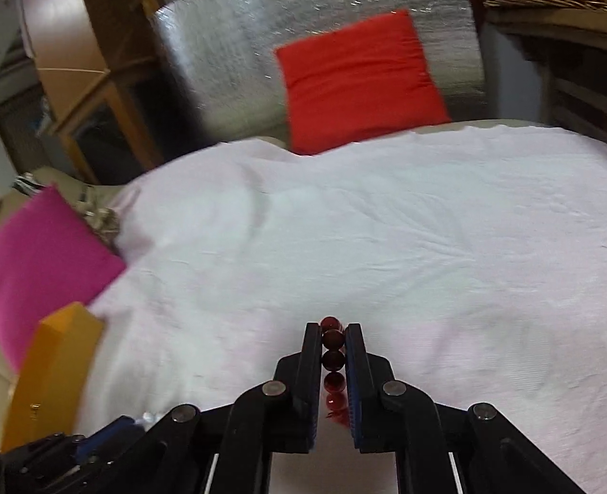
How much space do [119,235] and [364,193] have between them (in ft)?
1.92

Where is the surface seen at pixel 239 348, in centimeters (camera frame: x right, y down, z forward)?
(-6.1, 9.3, 25.8)

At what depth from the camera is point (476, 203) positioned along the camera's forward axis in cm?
28.7

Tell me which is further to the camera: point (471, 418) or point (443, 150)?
point (443, 150)

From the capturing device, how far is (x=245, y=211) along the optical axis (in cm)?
45.7

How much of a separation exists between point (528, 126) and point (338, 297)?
0.49 m

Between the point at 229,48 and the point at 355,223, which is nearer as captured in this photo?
the point at 355,223

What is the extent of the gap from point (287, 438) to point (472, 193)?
13.21 inches

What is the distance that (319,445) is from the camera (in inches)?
6.49

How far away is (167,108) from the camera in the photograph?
34.86 inches

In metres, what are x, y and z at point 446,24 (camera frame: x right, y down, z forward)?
(0.389, -0.645, 0.583)

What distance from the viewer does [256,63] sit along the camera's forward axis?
79.6 centimetres

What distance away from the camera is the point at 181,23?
696mm

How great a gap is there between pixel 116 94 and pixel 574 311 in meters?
1.09

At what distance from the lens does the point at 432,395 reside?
16.1 centimetres

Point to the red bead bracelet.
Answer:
[332,350]

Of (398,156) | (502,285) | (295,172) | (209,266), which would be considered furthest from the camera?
(295,172)

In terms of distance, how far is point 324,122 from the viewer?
66.4cm
